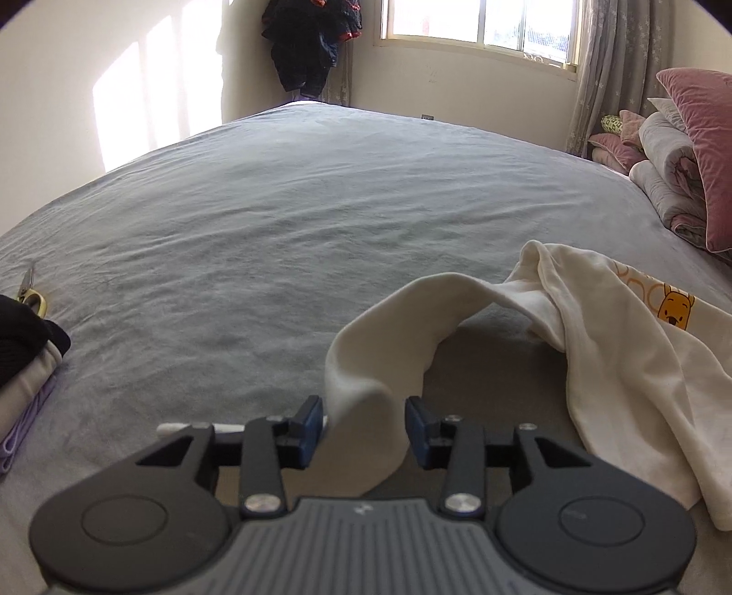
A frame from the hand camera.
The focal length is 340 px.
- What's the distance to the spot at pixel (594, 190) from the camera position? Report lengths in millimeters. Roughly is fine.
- Roughly 717 mm.
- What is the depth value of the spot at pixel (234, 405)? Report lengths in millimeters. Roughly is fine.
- Roughly 218 mm.
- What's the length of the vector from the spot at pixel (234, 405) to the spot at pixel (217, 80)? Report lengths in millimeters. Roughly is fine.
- Roughly 2100 mm.
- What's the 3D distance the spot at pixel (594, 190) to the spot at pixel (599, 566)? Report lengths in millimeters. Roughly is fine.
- Roughly 979 mm.
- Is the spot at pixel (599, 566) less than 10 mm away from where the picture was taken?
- No.
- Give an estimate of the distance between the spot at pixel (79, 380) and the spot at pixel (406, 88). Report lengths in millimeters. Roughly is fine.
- Roughly 2523 mm.
